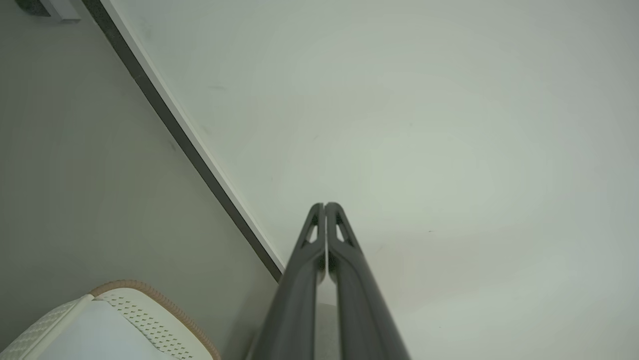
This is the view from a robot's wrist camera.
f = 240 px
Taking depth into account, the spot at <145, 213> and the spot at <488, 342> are 1.40 m apart.
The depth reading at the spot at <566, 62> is 0.49 m.
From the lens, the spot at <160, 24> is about 0.52 m away.
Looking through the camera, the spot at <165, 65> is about 0.57 m away.
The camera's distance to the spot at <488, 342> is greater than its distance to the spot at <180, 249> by 0.44 m.
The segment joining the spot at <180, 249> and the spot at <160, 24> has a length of 0.53 m.
